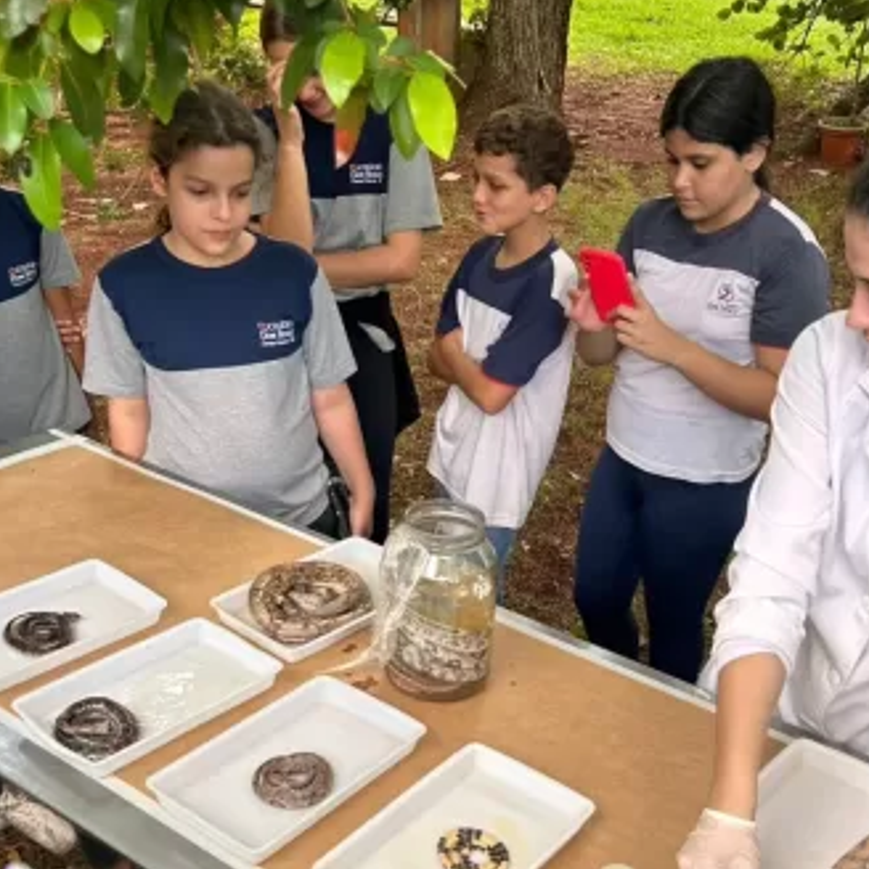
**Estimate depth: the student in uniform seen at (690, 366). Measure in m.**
The student in uniform seen at (690, 366) has a depth from the camera of 2.198 metres.

